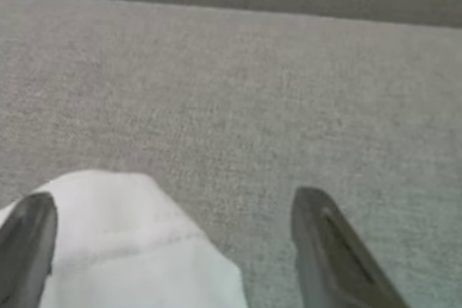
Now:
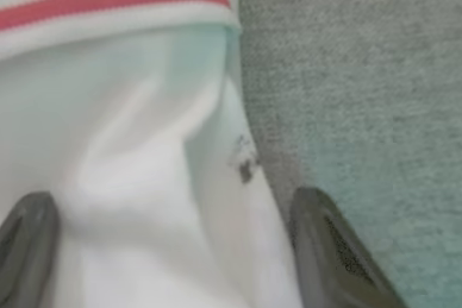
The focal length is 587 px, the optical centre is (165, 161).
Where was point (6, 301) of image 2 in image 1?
on the gripper
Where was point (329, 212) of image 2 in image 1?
on the gripper
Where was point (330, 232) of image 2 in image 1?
on the gripper
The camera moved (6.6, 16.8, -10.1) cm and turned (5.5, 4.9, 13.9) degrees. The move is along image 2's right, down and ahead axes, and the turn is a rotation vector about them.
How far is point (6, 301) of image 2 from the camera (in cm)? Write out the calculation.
In image 1: it moves with the camera, so can't triangulate
Depth ≈ 8.4 cm
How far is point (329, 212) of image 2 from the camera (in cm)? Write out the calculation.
In image 1: it moves with the camera, so can't triangulate
Depth ≈ 9.3 cm
